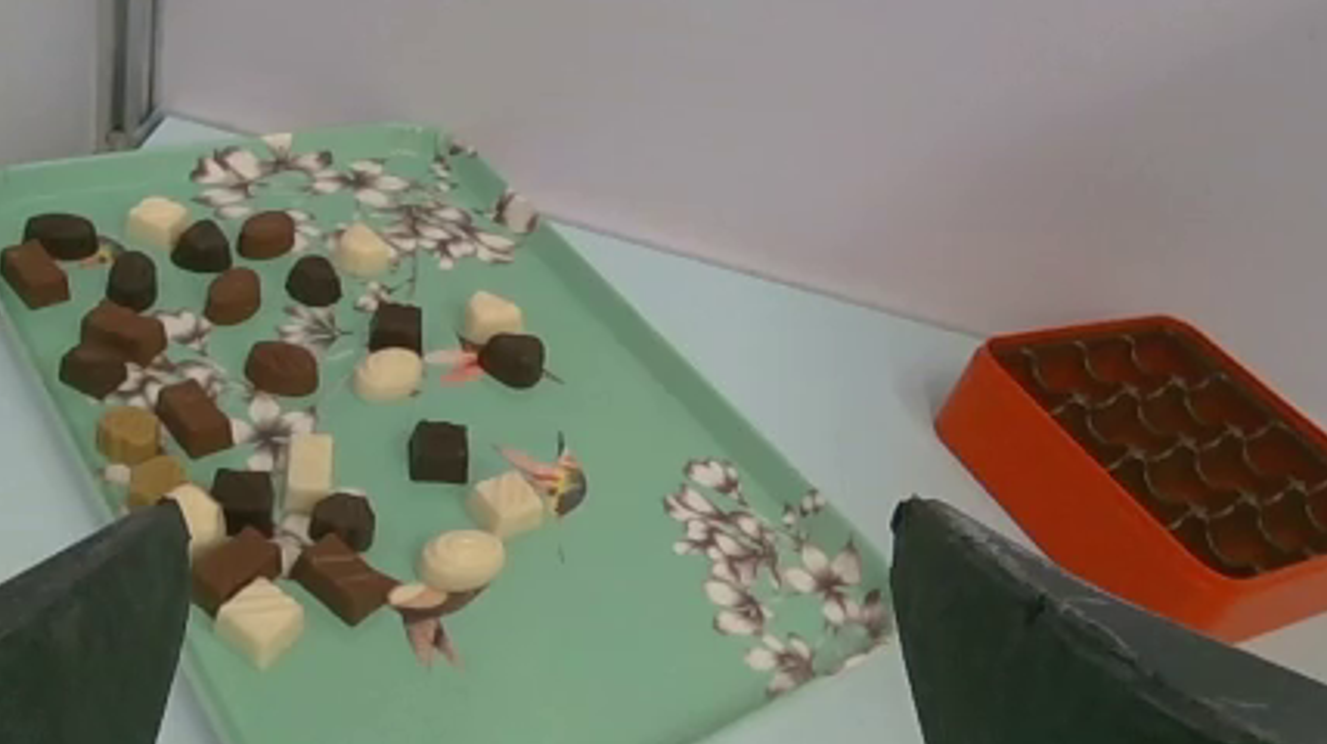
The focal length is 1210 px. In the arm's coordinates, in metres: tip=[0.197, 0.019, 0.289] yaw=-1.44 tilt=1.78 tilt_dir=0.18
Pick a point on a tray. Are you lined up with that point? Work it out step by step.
Tray: at (702, 584)
Spot straight below the gripper: below the image
Offset right in the image ≈ 0.133 m
Offset up in the image ≈ 0.263 m
Image right, in the arm's axes = (cos(yaw), sin(yaw)) = (cos(-1.44), sin(-1.44)) = (0.130, -0.991)
Image up, in the arm's axes = (-sin(yaw), cos(yaw)) = (0.991, 0.130)
Move = offset right · image right + offset up · image up = 0.133 · (0.130, -0.991) + 0.263 · (0.991, 0.130) = (0.278, -0.098) m
New position = tip + move = (0.197, 0.019) + (0.278, -0.098) = (0.475, -0.079) m
Distance to move = √(0.278² + (-0.098)²) = 0.295 m
Lined up (within 0.02 m)? 0.295 ≥ 0.02, so no
